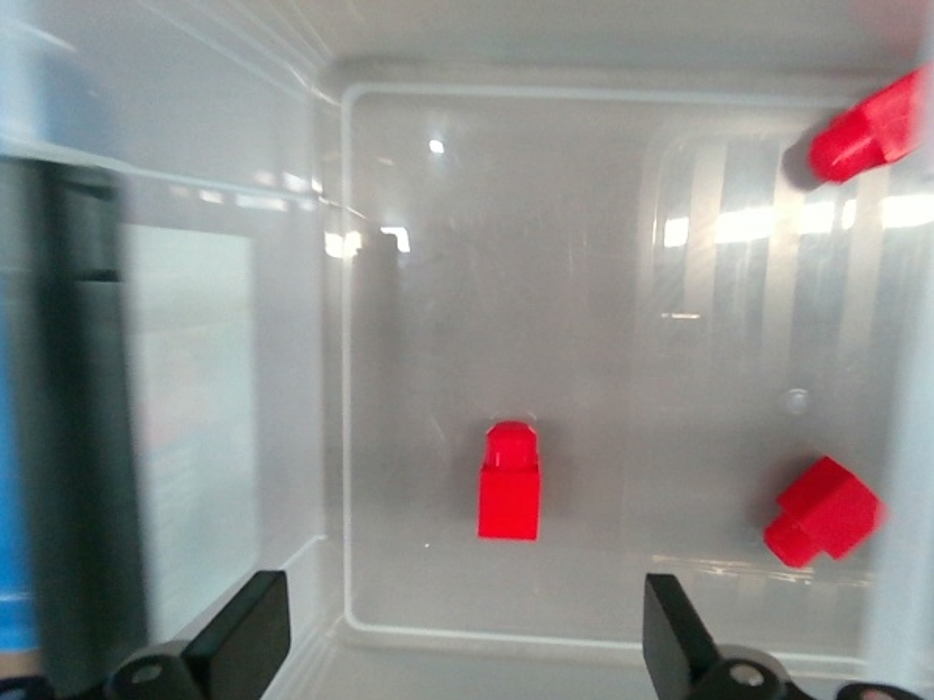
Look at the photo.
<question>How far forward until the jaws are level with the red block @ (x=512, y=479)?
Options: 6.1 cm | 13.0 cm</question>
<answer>13.0 cm</answer>
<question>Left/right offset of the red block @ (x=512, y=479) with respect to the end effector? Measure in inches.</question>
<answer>right 0.6 in</answer>
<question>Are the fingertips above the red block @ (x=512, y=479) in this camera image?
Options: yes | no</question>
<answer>no</answer>
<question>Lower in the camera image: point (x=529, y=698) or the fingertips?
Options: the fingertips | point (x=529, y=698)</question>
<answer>point (x=529, y=698)</answer>
